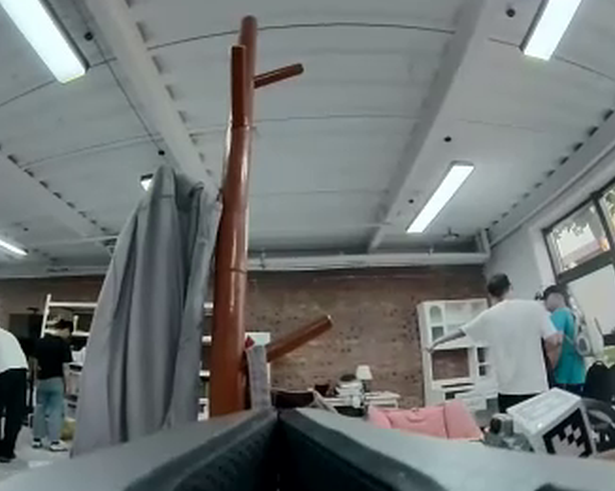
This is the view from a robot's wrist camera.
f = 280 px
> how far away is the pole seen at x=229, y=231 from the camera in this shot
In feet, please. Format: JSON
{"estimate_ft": 1.0}
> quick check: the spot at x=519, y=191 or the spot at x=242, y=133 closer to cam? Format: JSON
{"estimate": "spot at x=242, y=133"}
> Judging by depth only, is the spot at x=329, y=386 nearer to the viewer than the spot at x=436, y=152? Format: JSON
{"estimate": false}
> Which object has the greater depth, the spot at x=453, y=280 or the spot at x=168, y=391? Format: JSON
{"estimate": "spot at x=453, y=280"}
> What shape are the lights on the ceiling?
Long, narrow rectangles
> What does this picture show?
A room with a brick back wall and a white beamed ceiling, seen from low down, with a grey garment hanging on a reddish-brown wooden stand in front and several people standing in the background.
